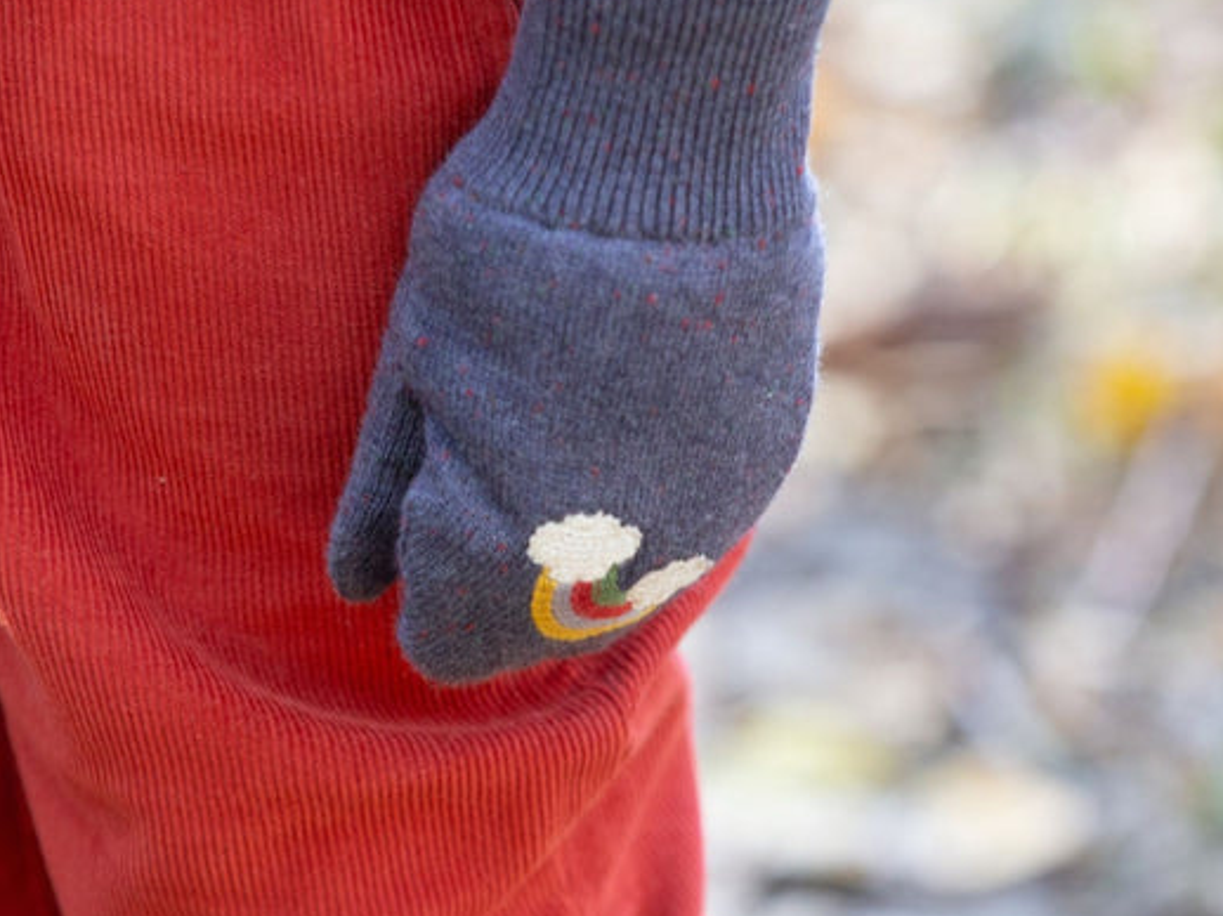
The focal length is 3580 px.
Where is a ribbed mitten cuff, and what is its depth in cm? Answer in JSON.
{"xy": [655, 90], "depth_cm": 67.8}
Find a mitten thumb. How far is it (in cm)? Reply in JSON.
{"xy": [376, 487], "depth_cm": 70.9}
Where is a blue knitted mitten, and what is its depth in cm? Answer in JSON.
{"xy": [598, 315], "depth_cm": 67.8}
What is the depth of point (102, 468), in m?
0.736
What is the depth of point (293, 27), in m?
0.705
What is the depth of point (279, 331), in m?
0.724
